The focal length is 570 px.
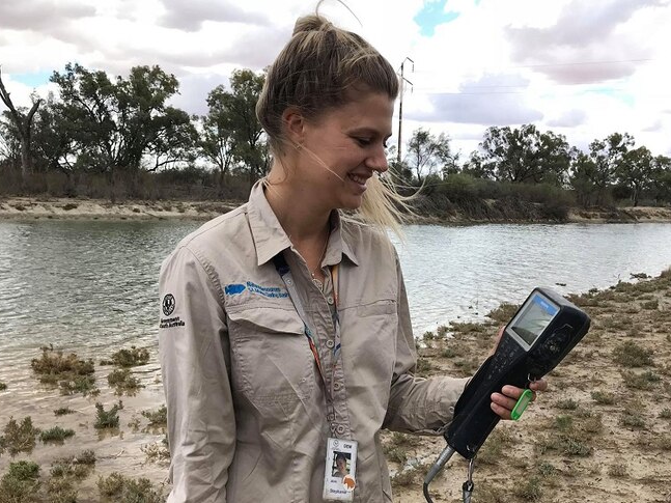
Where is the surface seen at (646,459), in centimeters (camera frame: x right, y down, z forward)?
(307, 206, 548)

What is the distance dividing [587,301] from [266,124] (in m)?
15.3

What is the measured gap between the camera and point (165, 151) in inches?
2462

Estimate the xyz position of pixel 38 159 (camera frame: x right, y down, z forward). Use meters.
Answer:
(-29.09, -9.09, 58.59)

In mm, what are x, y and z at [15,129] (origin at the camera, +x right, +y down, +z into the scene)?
(-31854, -12210, 59529)

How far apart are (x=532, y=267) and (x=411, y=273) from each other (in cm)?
692

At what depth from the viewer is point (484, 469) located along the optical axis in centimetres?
542

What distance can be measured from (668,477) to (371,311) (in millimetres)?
4739

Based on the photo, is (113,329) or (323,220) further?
(113,329)

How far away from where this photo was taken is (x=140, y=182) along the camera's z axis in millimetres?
54343

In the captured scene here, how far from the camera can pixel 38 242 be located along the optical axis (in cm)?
2641

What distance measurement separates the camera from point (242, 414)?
1.64m

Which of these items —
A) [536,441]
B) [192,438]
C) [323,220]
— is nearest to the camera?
[192,438]

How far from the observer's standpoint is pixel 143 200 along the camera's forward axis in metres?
50.2

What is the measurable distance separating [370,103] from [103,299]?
14503 millimetres

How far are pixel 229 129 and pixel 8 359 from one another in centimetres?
5736

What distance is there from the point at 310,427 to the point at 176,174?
62975 millimetres

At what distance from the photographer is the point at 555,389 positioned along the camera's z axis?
774 cm

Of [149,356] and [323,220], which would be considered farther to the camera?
[149,356]

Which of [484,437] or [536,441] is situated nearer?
[484,437]

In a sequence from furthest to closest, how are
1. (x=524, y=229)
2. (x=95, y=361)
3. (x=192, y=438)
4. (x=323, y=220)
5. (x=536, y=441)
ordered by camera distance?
(x=524, y=229) → (x=95, y=361) → (x=536, y=441) → (x=323, y=220) → (x=192, y=438)

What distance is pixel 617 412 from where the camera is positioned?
680 centimetres

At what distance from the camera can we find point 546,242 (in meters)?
39.6
